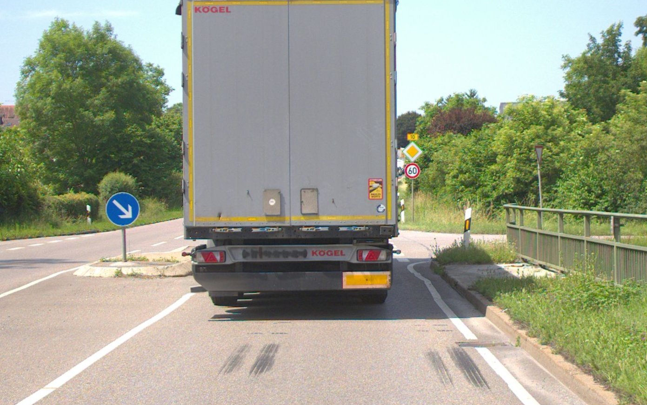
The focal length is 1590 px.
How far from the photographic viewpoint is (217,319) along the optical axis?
18882mm

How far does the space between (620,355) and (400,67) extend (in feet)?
23.4

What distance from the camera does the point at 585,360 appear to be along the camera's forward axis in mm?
13159

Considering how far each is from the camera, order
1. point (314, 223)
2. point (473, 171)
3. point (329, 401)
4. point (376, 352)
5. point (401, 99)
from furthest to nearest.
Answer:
1. point (473, 171)
2. point (314, 223)
3. point (401, 99)
4. point (376, 352)
5. point (329, 401)

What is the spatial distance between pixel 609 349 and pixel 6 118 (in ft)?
170

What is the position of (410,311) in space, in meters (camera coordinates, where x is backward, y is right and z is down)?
(-20.21, 1.10, 1.37)

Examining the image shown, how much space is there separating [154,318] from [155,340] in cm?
266

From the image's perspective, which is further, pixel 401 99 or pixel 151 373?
pixel 401 99

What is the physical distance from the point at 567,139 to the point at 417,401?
172 feet

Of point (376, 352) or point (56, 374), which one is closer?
point (56, 374)

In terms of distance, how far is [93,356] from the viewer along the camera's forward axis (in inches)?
587

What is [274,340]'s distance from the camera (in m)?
16.5

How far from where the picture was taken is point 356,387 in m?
12.7

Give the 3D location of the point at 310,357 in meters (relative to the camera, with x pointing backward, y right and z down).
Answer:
(-14.91, -0.12, 1.44)

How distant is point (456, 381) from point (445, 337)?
355 centimetres

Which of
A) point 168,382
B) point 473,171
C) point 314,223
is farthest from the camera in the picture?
point 473,171

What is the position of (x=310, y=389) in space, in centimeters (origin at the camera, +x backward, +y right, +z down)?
(-1261, -11, 147)

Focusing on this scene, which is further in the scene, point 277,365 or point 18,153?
point 18,153

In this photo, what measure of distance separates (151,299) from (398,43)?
6.26 metres

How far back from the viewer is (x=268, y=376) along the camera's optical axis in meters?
13.4

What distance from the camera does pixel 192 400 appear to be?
1191cm

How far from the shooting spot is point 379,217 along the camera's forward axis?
1836 centimetres

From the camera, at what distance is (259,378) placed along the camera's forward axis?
13.3 m
